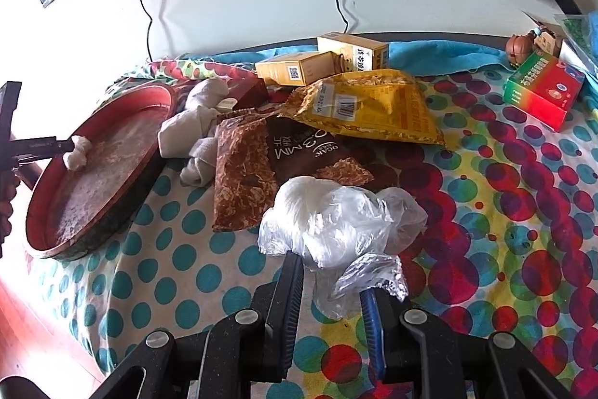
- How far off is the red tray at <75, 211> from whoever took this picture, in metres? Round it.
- Somewhere near 0.31 metres.
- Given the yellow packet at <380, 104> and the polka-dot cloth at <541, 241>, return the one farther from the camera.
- That's the yellow packet.
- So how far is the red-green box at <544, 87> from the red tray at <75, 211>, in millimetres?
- Around 602 millimetres.
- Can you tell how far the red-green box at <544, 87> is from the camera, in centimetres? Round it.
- I'd say 24 centimetres.
